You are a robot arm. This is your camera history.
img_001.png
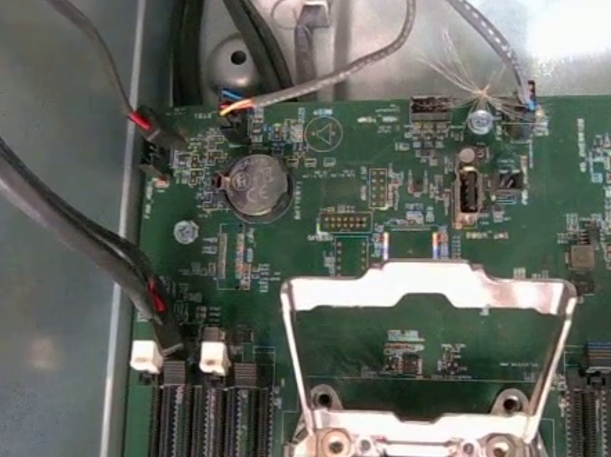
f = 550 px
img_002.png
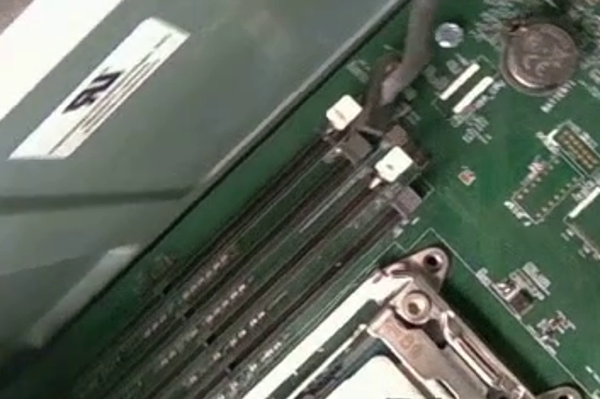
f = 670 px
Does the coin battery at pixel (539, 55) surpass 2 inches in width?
no

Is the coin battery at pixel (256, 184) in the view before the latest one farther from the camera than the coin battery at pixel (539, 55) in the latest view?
no

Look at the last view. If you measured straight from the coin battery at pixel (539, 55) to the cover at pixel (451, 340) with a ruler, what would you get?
3 inches

